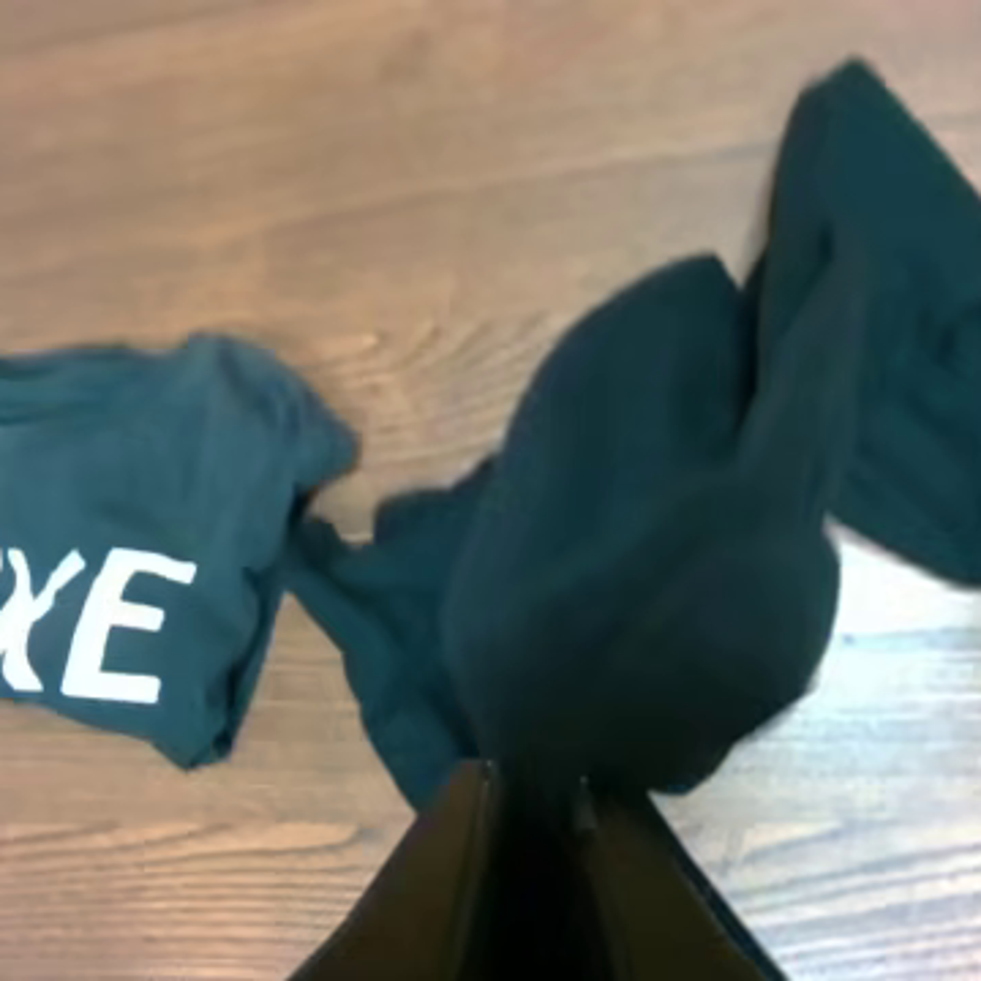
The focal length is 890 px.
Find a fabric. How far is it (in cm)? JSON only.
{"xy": [140, 459], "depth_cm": 50.5}
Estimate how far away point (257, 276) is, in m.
0.563
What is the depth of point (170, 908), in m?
0.495
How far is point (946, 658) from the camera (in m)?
0.440
